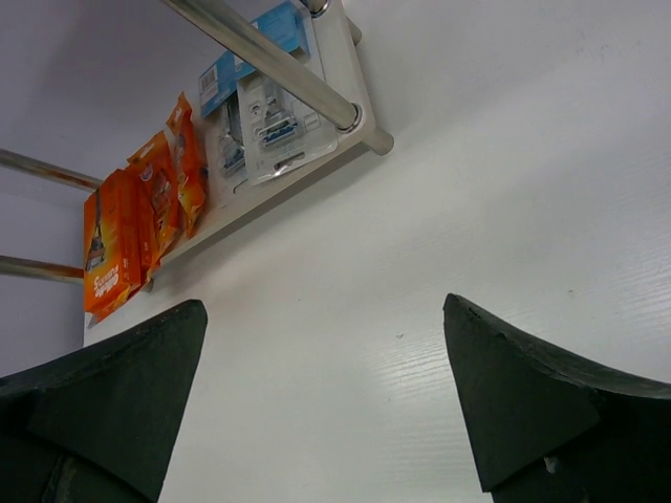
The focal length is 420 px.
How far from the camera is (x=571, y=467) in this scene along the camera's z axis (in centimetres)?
6.9

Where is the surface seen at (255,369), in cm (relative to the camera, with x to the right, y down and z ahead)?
(-9.7, 13.6, 49.0)

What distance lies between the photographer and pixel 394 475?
14.23 inches

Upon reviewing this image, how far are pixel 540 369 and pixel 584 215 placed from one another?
0.909 feet

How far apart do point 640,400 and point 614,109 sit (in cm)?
33.5

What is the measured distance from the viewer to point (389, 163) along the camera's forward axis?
429mm

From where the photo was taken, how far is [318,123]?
1.313 feet

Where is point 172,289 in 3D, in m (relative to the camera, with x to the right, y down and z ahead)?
(-0.251, 0.053, 0.628)

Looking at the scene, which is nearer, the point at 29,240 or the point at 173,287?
the point at 173,287

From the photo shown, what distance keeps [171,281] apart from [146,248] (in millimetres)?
119

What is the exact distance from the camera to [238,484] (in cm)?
47.0

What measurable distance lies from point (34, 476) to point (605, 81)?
40.0 cm

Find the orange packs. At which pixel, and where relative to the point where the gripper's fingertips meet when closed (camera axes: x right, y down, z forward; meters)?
[131, 225], offset (-0.259, -0.056, 0.379)

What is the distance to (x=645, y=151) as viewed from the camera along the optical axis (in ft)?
0.966

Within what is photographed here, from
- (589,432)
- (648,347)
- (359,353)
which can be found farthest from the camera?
(359,353)

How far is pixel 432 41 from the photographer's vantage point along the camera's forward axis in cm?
42.6

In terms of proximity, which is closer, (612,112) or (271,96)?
(612,112)

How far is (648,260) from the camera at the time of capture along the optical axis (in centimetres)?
28.1
